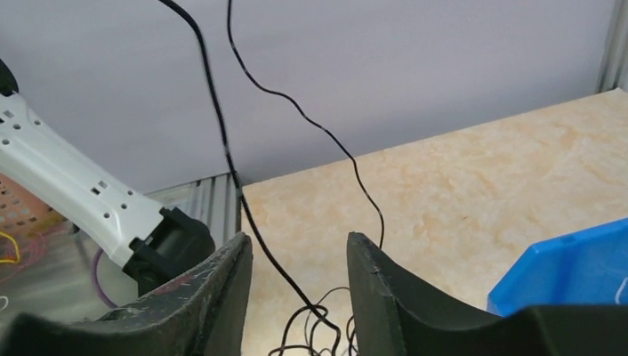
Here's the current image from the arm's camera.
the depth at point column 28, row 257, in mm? around 642 millimeters
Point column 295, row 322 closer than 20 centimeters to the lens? nope
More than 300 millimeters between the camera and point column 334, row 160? yep
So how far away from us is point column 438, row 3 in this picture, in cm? around 61.6 centimeters
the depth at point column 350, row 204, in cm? around 59.8 centimeters
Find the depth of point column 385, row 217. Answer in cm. around 55.8 centimeters
